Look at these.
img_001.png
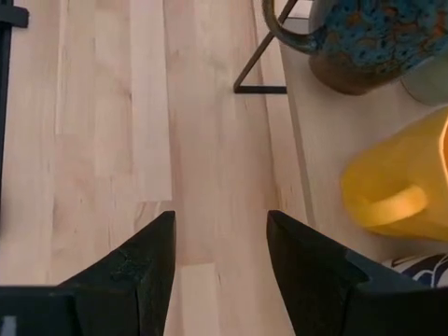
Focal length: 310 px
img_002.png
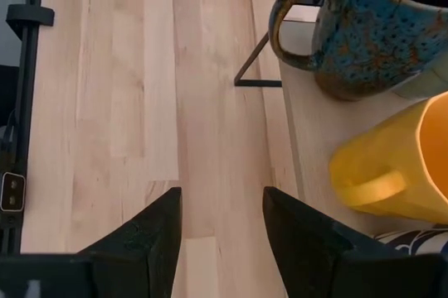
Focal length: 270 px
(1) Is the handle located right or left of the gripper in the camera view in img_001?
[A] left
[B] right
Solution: [B]
